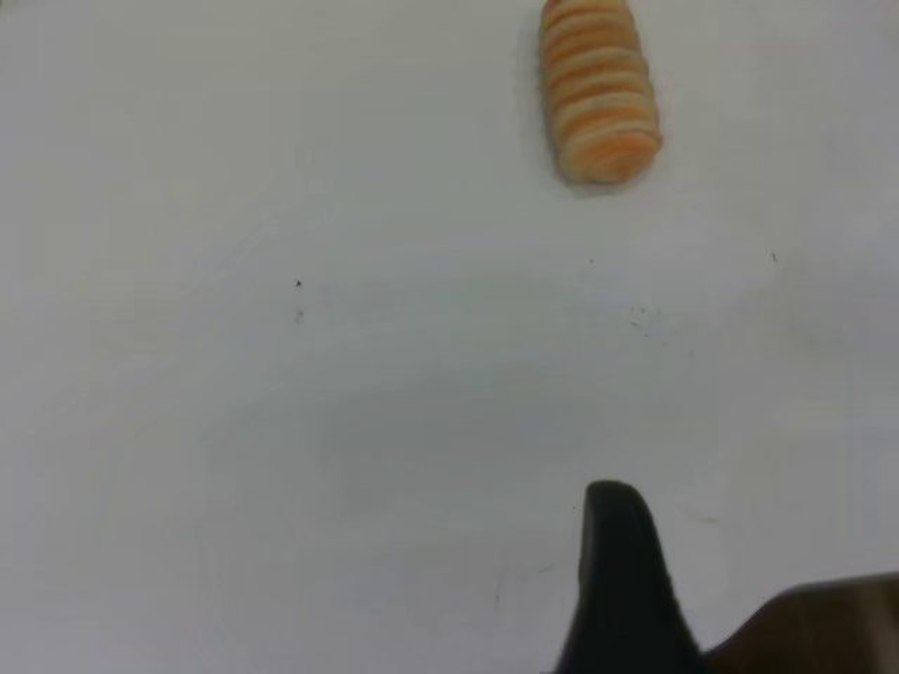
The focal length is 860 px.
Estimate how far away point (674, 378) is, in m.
0.46
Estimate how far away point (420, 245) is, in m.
0.51
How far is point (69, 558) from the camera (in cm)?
43.0
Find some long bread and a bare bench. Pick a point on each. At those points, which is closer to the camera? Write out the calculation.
Long bread: at (600, 91), depth ≈ 50.6 cm
Bare bench: at (351, 423), depth ≈ 45.7 cm
Compare the depths: 45.7 < 50.6
Closer: bare bench
